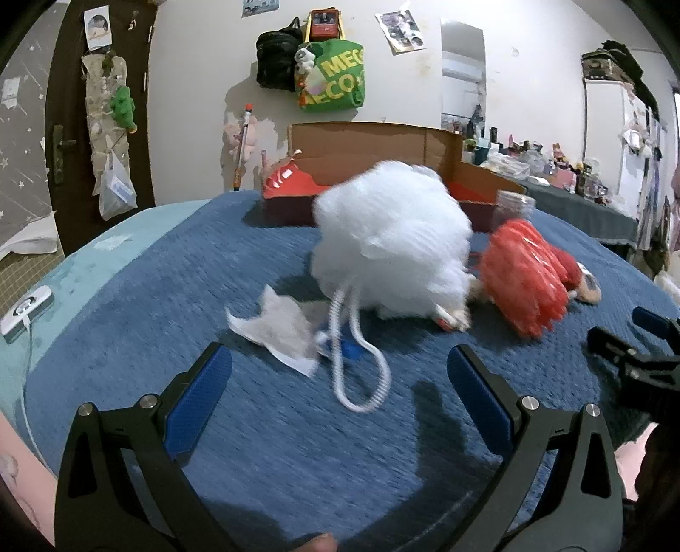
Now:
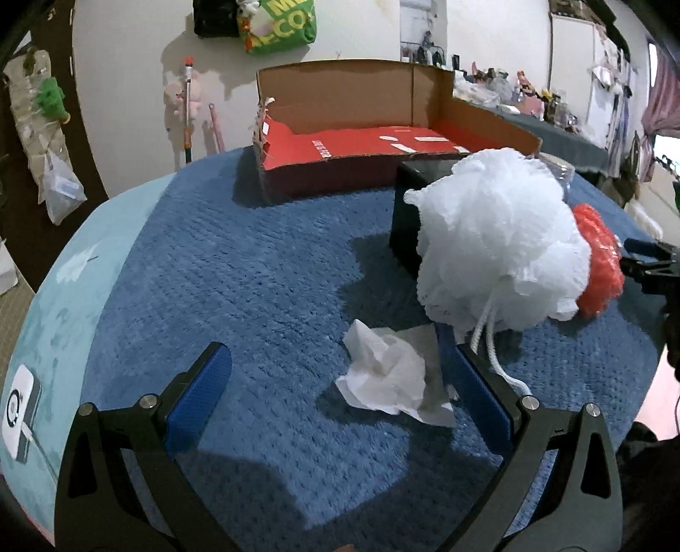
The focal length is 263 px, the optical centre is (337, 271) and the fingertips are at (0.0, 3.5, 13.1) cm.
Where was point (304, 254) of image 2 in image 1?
[268, 256]
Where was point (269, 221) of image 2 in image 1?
[259, 236]
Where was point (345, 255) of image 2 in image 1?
[297, 260]
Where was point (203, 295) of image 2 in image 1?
[191, 267]
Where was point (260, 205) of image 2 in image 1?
[258, 226]
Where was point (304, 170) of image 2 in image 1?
[293, 201]
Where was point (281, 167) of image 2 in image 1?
[276, 197]
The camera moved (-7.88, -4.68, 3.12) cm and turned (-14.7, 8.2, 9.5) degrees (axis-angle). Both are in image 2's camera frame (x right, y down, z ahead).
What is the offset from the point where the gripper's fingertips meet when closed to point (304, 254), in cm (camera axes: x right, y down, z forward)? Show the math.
Same point in image 1: (268, 256)
Lens distortion: small
Corrected for the turn = (268, 256) rotated by (14.7, -8.2, -9.5) degrees = (214, 200)
Parallax in x = 214 − 304 = -90 px
Pixels from centre = 214 − 337 = -123 px
Depth = (focal length × move right − pixels from centre × move ahead) / parallax = (263 × (-7.88) − (-123) × 3.12) / (-90) = (-2072.44 − (-383.76)) / (-90) = -1688.68 / (-90) = 18.8 cm
Right of the camera = (x − centre x) × depth / focal length = (304 − 337) × 18.8 / 263 = -2.4 cm
Down from the camera = (y − centre y) × depth / focal length = (254 − 271) × 18.8 / 263 = -1.2 cm
From the fingertips = (right, down, depth) − fingertips = (-2.4, -1.2, 18.8) − (0.0, 3.5, 13.1) = (-2.4, -4.7, 5.7) cm
Between the fingers? no
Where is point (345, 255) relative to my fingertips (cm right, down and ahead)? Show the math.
Same point in image 1: (297, 260)
Lens distortion: small
Corrected for the turn = (297, 260) rotated by (14.7, -8.2, -9.5) degrees = (247, 199)
Parallax in x = 247 − 345 = -98 px
Pixels from centre = 247 − 337 = -90 px
Depth = (focal length × move right − pixels from centre × move ahead) / parallax = (263 × (-7.88) − (-90) × 3.12) / (-98) = (-2072.44 − (-280.8)) / (-98) = -1791.64 / (-98) = 18.3 cm
Right of the camera = (x − centre x) × depth / focal length = (345 − 337) × 18.3 / 263 = 0.6 cm
Down from the camera = (y − centre y) × depth / focal length = (255 − 271) × 18.3 / 263 = -1.1 cm
From the fingertips = (right, down, depth) − fingertips = (0.6, -1.1, 18.3) − (0.0, 3.5, 13.1) = (0.6, -4.6, 5.2) cm
Between the fingers? no
